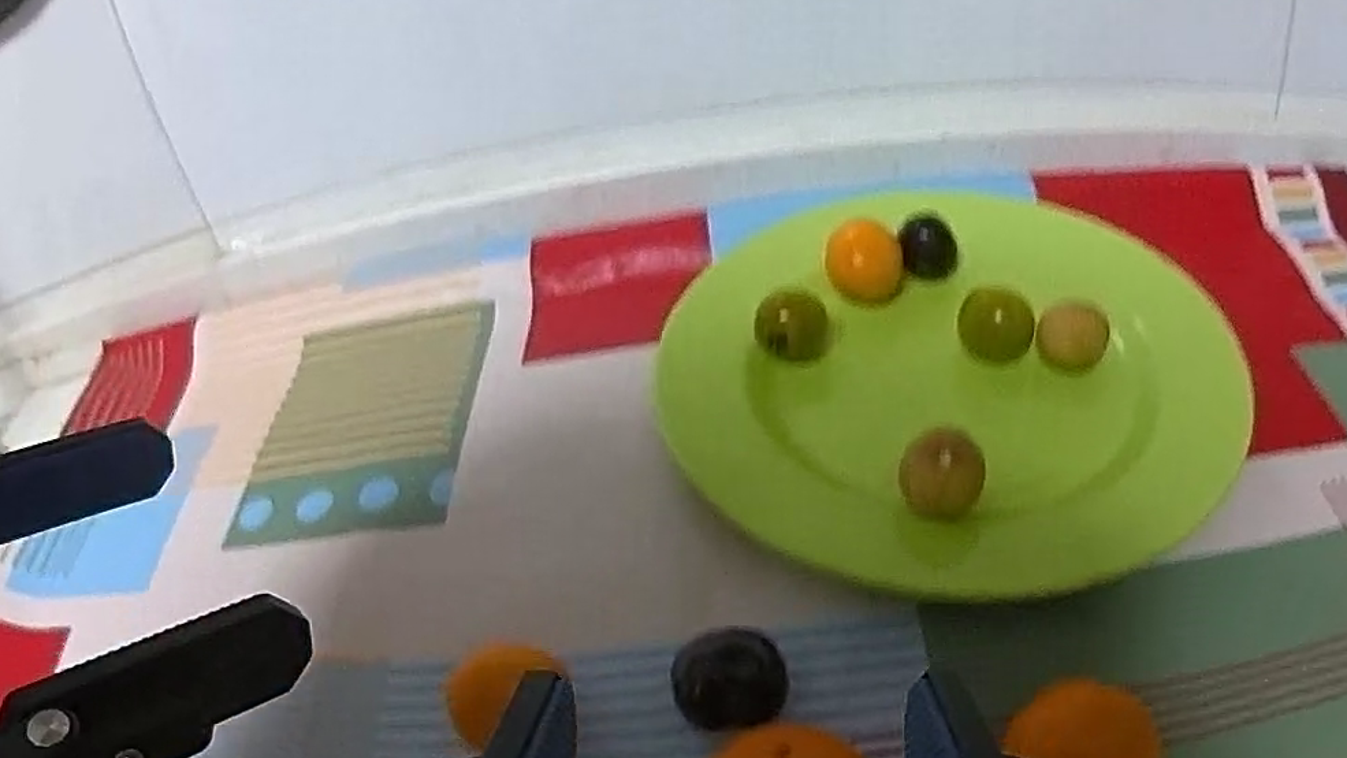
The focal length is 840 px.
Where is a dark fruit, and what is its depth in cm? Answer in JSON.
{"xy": [730, 672], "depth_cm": 21.3}
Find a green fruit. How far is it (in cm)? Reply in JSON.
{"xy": [997, 327], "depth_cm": 29.9}
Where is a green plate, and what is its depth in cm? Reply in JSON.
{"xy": [1104, 463], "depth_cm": 26.6}
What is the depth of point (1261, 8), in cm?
32.3
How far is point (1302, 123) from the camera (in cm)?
35.6
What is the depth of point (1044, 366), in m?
0.30
